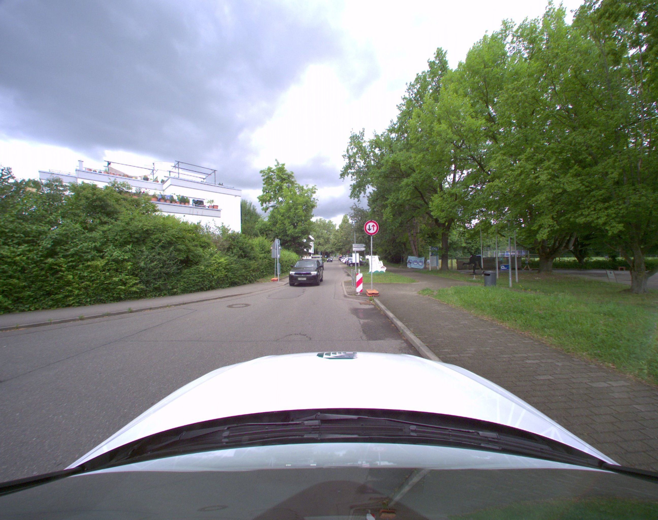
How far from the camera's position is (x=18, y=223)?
7.24 meters

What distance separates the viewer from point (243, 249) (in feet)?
49.0

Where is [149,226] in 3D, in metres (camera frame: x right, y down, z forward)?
(-7.25, -1.25, 9.69)

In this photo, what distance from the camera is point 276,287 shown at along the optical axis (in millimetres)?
14187

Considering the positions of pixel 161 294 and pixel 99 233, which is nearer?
pixel 99 233

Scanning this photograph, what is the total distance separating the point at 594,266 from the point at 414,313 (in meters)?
36.7

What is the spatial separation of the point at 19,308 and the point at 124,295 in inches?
90.7

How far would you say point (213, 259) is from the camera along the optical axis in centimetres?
1247

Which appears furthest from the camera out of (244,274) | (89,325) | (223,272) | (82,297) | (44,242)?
(244,274)

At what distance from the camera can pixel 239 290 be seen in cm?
1229

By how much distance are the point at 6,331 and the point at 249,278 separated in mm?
10297

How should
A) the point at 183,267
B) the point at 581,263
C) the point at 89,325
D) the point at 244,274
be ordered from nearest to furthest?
the point at 89,325 → the point at 183,267 → the point at 244,274 → the point at 581,263

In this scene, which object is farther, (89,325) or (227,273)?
(227,273)

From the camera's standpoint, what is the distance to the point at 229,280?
13.5 m

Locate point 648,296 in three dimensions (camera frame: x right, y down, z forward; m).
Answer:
(13.09, 1.56, 10.22)

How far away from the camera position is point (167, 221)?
10801 mm

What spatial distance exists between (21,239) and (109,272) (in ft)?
7.05

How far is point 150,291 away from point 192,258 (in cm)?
230

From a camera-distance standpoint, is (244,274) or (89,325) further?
(244,274)

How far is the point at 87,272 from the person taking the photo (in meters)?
7.97

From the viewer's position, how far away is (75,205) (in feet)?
30.4

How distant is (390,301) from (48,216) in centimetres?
1153

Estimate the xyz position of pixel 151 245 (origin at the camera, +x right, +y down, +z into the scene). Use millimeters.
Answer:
(-7149, -517, 9660)
